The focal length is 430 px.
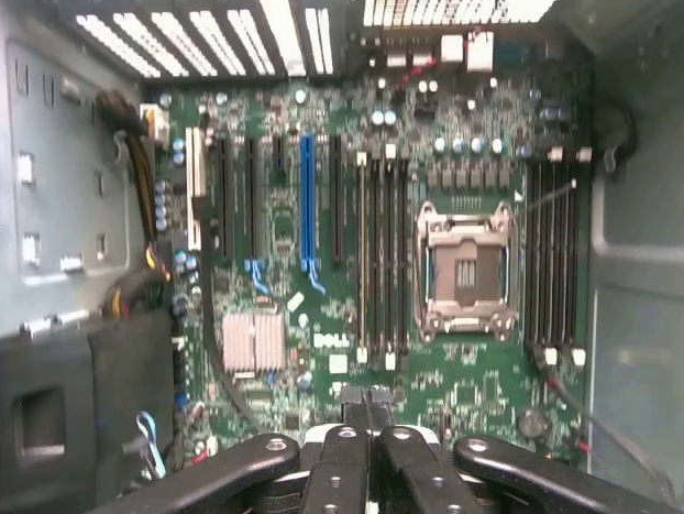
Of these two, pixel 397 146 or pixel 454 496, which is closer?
pixel 454 496

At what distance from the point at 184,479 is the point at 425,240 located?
26.0 cm

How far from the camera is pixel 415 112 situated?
314mm

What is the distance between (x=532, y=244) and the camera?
319 mm

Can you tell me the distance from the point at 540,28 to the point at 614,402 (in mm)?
256

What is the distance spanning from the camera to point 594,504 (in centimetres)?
7.9

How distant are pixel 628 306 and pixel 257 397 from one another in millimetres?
266

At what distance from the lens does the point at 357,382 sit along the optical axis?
0.33m

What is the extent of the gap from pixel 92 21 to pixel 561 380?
382 millimetres

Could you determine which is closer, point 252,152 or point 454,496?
point 454,496

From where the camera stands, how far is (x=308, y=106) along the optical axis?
1.049 ft

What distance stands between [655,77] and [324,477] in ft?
0.97

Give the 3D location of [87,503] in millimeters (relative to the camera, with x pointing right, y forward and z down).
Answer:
(-129, 214, 125)

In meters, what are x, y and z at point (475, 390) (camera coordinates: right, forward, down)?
(0.101, 0.326, 0.101)

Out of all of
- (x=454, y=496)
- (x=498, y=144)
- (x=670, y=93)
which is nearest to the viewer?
(x=454, y=496)

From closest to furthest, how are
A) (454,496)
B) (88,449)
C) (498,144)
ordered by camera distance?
(454,496)
(88,449)
(498,144)

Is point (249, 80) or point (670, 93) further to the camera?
point (249, 80)

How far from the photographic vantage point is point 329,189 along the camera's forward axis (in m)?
0.32

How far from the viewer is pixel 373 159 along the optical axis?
30.3cm

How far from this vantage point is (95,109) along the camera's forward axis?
0.26 metres

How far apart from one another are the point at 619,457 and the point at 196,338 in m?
0.31

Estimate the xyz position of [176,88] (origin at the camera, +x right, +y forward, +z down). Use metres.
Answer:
(-0.123, 0.320, -0.125)

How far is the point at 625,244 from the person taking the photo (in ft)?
0.94
